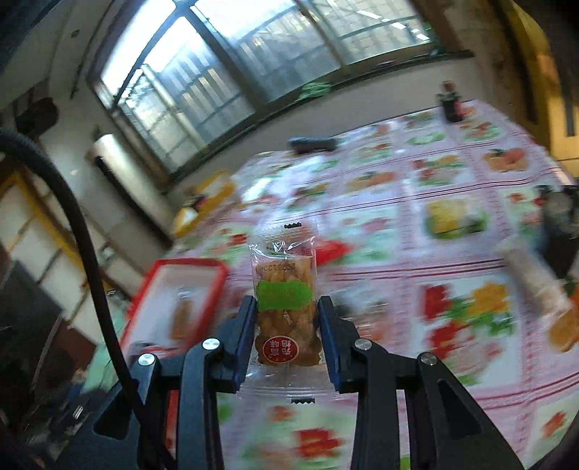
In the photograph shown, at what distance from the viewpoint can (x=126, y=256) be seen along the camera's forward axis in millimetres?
1654

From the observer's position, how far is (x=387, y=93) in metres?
0.852

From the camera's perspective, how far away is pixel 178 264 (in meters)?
0.379

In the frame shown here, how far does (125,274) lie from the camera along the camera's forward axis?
5.475 feet

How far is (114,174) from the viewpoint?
1.384 meters

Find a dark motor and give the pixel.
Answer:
(561,217)

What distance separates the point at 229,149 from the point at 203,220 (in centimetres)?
115.2

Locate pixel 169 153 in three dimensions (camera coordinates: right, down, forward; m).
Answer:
(-1.168, -0.898, 1.857)

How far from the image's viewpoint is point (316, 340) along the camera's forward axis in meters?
0.101

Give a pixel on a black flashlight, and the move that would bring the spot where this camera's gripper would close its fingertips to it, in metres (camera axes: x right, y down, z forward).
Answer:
(313,144), offset (0.069, -0.300, 0.415)

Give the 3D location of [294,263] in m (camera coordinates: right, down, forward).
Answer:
(0.004, 0.010, 0.114)

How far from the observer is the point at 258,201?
45.8 centimetres

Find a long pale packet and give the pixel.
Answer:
[536, 278]

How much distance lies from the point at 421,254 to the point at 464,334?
3.79 inches

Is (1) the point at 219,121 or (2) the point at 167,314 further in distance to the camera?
(1) the point at 219,121

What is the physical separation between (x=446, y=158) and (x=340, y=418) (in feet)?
1.213

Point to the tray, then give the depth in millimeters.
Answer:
(170, 268), 393 millimeters

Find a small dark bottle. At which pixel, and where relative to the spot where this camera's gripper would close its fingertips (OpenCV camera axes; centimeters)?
(451, 105), offset (34.0, -32.6, 16.9)

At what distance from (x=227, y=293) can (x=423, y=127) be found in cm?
51.3

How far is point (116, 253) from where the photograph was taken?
1599 mm

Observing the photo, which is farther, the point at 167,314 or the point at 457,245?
the point at 167,314

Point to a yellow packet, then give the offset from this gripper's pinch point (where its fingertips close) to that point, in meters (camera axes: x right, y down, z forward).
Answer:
[452,217], offset (0.173, -0.065, 0.056)

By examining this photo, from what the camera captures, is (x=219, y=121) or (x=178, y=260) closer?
(x=178, y=260)
